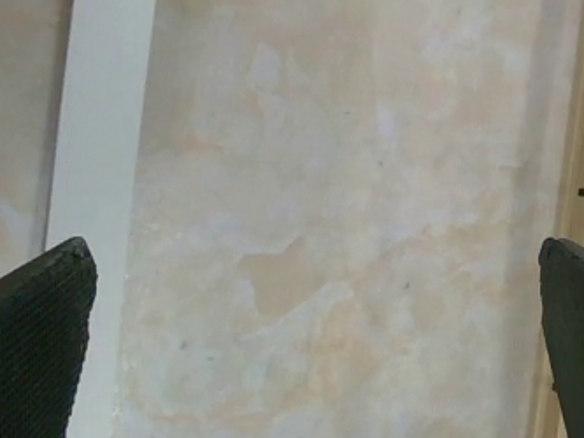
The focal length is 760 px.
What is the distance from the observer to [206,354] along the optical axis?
0.28 m

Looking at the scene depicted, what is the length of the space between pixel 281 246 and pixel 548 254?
154mm

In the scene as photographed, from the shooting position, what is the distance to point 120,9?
0.24 metres

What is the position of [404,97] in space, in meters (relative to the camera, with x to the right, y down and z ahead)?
(0.048, -0.052, 0.317)

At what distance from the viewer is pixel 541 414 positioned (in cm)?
40.2

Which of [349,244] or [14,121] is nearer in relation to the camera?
[14,121]

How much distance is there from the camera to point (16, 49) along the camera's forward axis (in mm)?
222

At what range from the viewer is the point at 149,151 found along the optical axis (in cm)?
25.2

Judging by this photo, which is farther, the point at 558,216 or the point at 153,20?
the point at 558,216

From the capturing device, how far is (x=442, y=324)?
0.35m

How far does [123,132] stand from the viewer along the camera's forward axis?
0.804ft

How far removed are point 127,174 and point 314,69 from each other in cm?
8.5

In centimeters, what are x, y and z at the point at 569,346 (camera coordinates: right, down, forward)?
(4.8, 2.2, 13.1)

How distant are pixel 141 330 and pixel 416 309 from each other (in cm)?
13.3

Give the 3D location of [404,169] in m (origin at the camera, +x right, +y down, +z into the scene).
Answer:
(0.048, -0.022, 0.323)

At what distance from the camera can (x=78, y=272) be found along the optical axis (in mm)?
139

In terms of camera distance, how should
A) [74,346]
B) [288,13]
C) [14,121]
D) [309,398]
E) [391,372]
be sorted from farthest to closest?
[391,372], [309,398], [288,13], [14,121], [74,346]

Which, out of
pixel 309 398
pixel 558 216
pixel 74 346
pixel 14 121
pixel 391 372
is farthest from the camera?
pixel 558 216

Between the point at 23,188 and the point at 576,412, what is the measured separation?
0.17 metres

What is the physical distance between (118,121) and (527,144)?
215mm

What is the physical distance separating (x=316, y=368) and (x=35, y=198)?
0.440 ft

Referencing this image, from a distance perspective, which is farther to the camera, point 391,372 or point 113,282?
point 391,372

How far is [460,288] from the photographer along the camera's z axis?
1.168 ft
